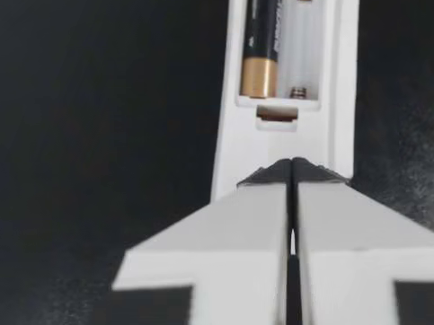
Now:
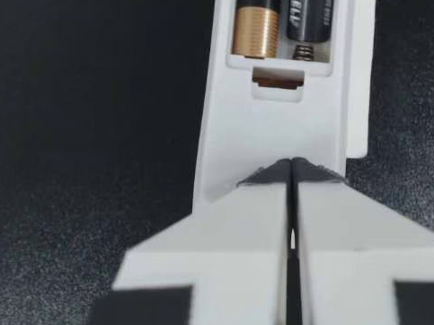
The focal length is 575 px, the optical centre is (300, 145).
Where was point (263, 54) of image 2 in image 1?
[265, 94]
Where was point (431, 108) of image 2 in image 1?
[405, 137]
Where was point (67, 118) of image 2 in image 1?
[106, 152]
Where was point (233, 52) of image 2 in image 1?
[240, 93]
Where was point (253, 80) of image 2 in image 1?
[257, 115]
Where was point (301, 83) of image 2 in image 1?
[296, 117]
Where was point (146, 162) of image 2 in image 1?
[170, 186]
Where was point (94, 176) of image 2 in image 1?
[128, 199]
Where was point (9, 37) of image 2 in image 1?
[59, 87]
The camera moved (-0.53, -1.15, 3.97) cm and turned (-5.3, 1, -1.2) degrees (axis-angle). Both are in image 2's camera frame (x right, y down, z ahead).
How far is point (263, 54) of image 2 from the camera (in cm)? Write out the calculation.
Same point in image 1: (265, 94)
Lens distortion: small
Without the rotation = (265, 94) rotated by (5.3, -1, 1.2) degrees = (256, 39)
Parallax in y = 39 - 54 = -15 px
Pixels from centre = 39 - 145 = -106 px
Depth = (focal length · move down - pixels from centre · move ahead) / parallax = (575 · (-1.15) - (-106) · 3.97) / (-15) = (-661.25 - (-420.82)) / (-15) = -240.43 / (-15) = 16.0 cm
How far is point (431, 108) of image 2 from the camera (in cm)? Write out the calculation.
Same point in image 1: (405, 137)
Lens distortion: small
Without the rotation = (405, 137) rotated by (5.3, -1, 1.2) degrees = (396, 86)
Parallax in x = 396 - 431 = -35 px
Pixels from centre = 396 - 300 = 96 px
Depth = (focal length · move right - pixels from centre · move ahead) / parallax = (575 · (-0.53) - 96 · 3.97) / (-35) = (-304.75 - 381.12) / (-35) = -685.87 / (-35) = 19.6 cm
